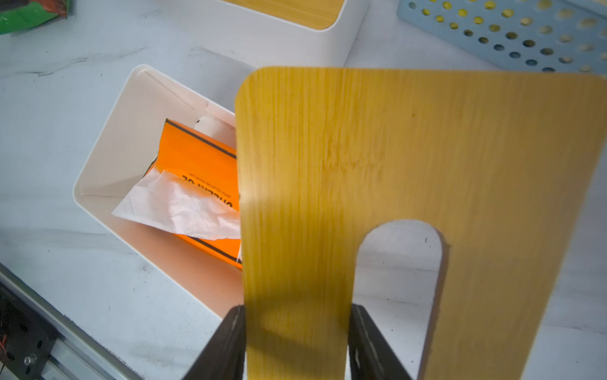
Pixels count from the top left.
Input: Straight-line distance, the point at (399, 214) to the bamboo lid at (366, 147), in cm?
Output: 2.6 centimetres
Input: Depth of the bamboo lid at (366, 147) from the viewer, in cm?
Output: 7.4 centimetres
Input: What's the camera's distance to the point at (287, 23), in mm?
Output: 174 millimetres
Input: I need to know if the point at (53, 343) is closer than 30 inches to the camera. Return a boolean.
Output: true
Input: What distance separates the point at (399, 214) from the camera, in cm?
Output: 8.0 centimetres
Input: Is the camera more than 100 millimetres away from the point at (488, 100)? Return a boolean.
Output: false
